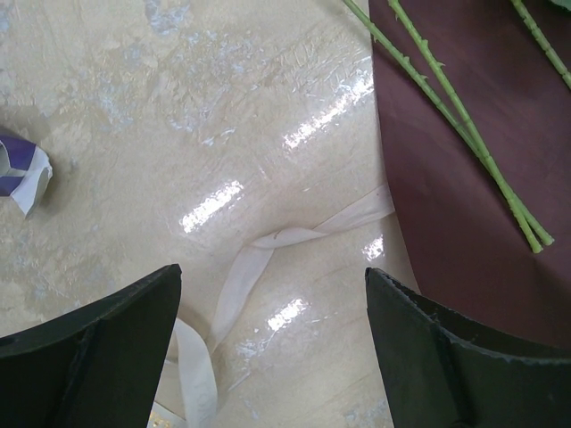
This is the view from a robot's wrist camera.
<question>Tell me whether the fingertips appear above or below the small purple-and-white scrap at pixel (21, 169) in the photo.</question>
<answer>The fingertips appear below the small purple-and-white scrap at pixel (21, 169) in the photo.</answer>
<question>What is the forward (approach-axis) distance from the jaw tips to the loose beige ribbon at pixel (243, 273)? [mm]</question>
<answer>Close to 71 mm.</answer>
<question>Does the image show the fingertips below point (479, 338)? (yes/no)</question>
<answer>No.</answer>
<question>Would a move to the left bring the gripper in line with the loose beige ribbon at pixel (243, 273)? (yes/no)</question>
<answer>Yes.</answer>
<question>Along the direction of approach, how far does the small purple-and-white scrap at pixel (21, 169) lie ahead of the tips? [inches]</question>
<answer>That'd be 5 in.</answer>
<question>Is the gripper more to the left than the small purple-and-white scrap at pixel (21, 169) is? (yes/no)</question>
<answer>No.</answer>
